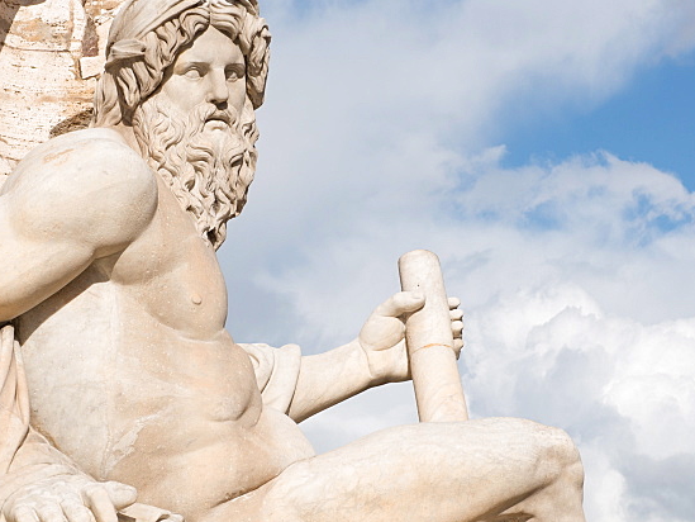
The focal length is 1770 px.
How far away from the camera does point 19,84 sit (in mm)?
6687

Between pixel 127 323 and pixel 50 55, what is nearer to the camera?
pixel 127 323

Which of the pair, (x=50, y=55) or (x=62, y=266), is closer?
(x=62, y=266)

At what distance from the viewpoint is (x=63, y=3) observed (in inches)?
268

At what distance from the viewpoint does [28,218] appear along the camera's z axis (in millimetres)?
4590

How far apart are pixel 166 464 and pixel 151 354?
11.8 inches

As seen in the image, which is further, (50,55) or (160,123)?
(50,55)

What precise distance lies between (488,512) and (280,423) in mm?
707

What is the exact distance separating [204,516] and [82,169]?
100cm

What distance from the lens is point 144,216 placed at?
4749mm

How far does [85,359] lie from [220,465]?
0.47 m

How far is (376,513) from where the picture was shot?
478cm

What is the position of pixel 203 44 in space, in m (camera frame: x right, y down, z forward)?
(-0.43, -0.64, 5.28)

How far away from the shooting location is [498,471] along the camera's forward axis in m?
4.85

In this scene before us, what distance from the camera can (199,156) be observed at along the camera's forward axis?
17.1 ft

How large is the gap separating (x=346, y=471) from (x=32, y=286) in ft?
3.22

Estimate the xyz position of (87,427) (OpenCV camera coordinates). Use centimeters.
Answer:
(-69, 44, 471)

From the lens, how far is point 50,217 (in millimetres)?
4579

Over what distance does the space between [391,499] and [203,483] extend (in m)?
0.51

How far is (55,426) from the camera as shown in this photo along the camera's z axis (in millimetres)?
4730

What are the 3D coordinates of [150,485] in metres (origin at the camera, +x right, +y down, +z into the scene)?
(-0.53, 0.60, 4.74)
